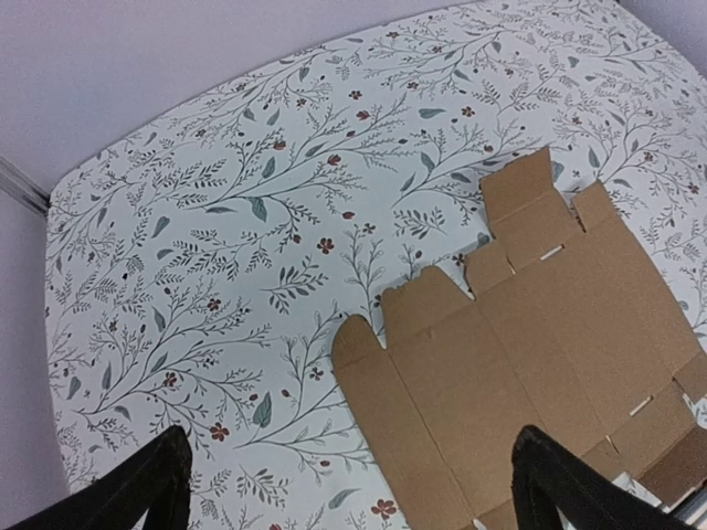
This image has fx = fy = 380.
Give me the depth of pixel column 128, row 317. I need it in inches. approx. 15 inches
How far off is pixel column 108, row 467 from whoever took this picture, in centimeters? approx. 30 centimeters
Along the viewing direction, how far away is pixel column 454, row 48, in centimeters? approx. 47 centimeters
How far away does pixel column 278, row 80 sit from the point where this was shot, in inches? approx. 19 inches
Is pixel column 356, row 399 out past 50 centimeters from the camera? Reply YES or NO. NO
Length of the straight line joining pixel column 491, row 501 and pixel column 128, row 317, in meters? approx. 0.41 meters
